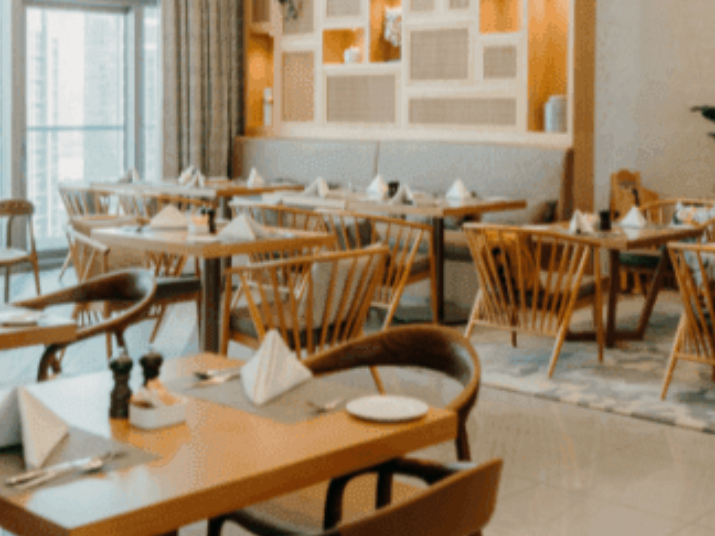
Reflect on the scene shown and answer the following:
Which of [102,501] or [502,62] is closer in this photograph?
[102,501]

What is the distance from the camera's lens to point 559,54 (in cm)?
856

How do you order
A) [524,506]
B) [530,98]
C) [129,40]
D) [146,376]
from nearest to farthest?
[146,376], [524,506], [530,98], [129,40]

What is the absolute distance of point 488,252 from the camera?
5651mm

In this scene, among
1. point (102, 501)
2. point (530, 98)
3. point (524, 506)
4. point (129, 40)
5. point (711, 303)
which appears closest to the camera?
point (102, 501)

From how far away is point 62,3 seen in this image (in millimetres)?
9457

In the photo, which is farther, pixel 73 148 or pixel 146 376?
pixel 73 148

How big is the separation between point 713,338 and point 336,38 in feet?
18.8

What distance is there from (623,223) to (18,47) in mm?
5564

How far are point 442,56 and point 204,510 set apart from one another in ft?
24.3

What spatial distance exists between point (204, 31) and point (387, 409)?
7.95m

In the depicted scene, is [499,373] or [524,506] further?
[499,373]

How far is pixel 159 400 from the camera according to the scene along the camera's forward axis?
2.24 metres

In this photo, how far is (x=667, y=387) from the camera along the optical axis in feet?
17.3

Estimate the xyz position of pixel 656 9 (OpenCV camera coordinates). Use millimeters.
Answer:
(2388, -2058, 8306)

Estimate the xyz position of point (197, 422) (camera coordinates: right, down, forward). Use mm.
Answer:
(-330, 314, 2258)

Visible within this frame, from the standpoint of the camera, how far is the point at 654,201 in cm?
729

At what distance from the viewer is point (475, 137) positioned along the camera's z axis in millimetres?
8681

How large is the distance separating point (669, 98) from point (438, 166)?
6.30 feet

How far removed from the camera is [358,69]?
950cm

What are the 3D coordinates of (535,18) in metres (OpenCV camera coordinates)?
(1.43, -2.00, 8.39)

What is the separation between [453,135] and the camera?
8.83 m

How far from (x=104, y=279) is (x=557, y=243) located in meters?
2.82
